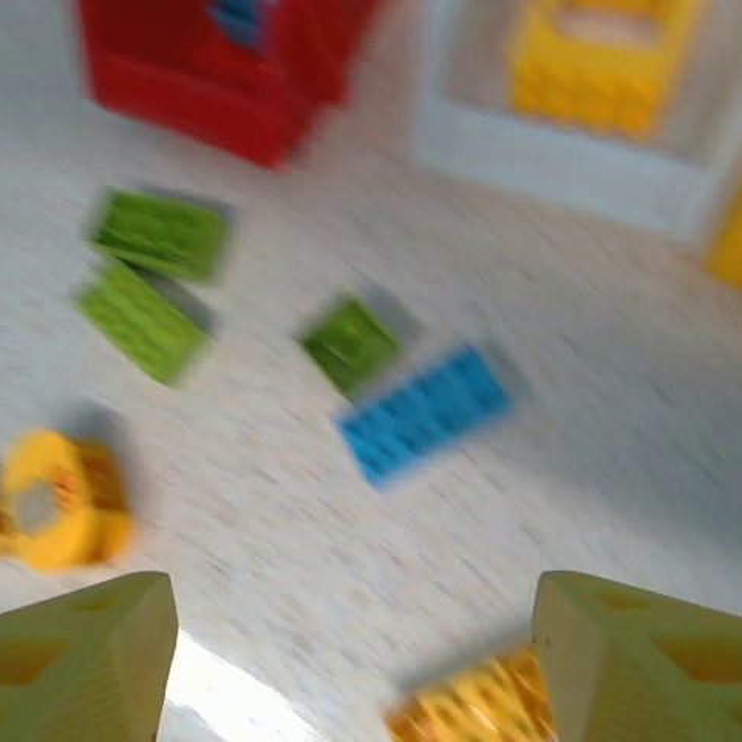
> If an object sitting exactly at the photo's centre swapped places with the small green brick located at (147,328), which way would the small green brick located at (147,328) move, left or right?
right
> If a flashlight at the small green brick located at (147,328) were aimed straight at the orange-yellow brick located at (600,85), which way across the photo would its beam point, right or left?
right
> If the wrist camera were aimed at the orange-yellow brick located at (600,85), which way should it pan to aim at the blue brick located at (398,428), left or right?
left
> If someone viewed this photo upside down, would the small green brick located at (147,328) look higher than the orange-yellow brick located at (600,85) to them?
yes
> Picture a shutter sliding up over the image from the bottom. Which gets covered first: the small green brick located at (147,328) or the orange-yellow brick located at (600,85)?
the small green brick
